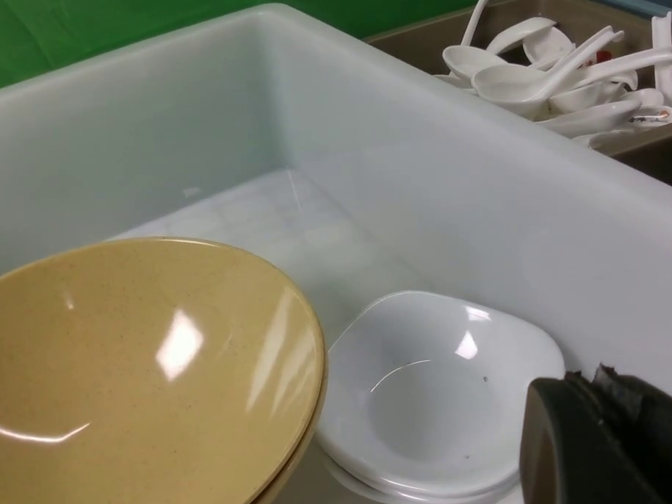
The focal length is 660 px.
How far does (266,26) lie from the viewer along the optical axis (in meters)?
0.574

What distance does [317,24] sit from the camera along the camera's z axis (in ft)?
1.770

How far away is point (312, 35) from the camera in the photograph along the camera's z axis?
0.521 m

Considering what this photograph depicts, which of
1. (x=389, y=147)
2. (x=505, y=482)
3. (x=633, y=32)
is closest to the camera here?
(x=505, y=482)

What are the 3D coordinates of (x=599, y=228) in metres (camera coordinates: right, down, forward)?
(0.127, -0.011, 0.321)

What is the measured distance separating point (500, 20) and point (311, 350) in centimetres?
48.1

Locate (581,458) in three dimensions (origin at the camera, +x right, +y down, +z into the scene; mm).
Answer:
(34, 29, 93)

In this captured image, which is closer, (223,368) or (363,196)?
(223,368)

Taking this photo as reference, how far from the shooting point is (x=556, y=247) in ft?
1.159

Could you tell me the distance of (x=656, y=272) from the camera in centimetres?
30.0

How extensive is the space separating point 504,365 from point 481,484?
86mm

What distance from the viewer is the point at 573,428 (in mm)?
98

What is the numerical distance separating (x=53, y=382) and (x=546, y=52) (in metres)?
0.529

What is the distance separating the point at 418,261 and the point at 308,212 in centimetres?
13.8

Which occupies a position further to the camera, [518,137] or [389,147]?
[389,147]

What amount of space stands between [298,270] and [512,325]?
197mm

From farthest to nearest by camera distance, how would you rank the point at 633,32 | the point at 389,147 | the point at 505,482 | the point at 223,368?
1. the point at 633,32
2. the point at 389,147
3. the point at 223,368
4. the point at 505,482

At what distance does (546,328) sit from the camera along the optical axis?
1.273 feet

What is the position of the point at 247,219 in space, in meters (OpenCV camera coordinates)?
(-0.080, -0.030, 0.600)

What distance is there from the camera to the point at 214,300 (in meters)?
0.406

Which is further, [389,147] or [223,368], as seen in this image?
[389,147]

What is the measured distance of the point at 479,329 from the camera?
1.308ft
